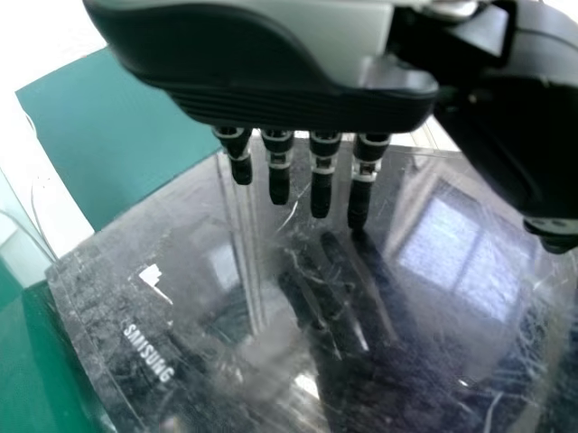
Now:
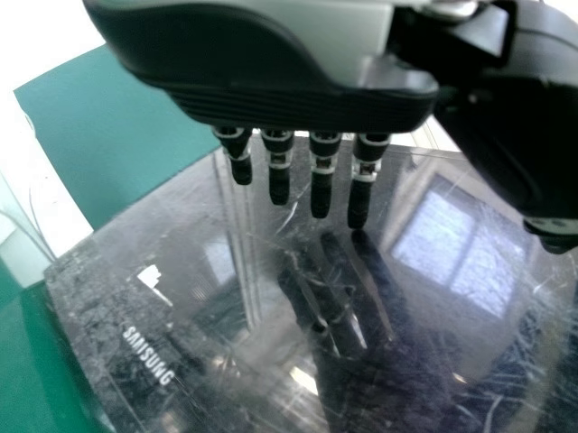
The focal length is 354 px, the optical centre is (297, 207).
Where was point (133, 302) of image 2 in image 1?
[133, 300]
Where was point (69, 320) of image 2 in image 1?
[69, 318]
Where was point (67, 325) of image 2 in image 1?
[68, 323]
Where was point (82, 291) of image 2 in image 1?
[83, 290]
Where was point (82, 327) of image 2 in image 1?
[83, 324]
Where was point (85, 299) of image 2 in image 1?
[86, 298]
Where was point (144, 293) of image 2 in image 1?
[144, 292]
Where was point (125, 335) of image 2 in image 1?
[125, 332]
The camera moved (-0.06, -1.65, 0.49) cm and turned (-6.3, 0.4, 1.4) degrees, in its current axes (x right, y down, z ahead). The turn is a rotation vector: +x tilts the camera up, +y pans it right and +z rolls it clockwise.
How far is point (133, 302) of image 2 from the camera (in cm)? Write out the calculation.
Match in image 1: (133, 300)
Lens distortion: too large to triangulate
Estimated depth ≈ 16.4 cm
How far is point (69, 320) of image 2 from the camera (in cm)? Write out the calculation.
Match in image 1: (69, 318)
Lens distortion: too large to triangulate
Estimated depth ≈ 16.7 cm
